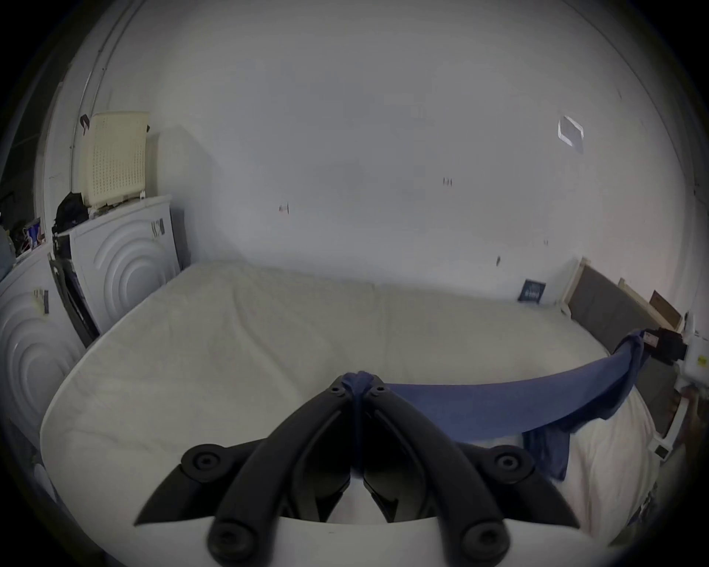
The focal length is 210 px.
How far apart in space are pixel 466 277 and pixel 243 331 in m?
0.914

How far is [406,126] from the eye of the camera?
0.634 m

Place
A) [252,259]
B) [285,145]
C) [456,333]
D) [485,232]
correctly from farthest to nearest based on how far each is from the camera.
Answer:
[252,259], [485,232], [285,145], [456,333]

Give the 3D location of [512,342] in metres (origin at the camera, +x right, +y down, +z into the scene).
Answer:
(0.542, 0.199, 0.576)

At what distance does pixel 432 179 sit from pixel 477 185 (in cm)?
19.7

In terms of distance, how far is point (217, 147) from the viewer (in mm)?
700

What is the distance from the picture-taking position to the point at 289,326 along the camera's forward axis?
0.551 metres

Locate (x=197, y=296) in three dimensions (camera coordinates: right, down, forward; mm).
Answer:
(-540, 43, 589)

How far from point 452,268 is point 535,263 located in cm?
49.2

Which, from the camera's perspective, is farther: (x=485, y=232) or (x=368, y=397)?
(x=485, y=232)

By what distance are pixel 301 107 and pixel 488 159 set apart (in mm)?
779

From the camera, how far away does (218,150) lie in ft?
2.318

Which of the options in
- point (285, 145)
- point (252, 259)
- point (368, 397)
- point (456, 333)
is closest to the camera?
point (368, 397)

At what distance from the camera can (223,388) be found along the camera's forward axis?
339 mm

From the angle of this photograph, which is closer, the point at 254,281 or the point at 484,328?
the point at 484,328

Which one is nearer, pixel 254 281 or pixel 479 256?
pixel 254 281

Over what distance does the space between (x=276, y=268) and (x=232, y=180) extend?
462 mm

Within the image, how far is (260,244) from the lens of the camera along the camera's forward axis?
0.903 meters

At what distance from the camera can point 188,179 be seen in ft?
2.530

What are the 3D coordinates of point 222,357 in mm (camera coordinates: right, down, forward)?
(-308, 170, 409)

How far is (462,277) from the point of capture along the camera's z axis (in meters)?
0.888

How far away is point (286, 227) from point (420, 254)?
1.932ft

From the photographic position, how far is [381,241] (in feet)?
2.793
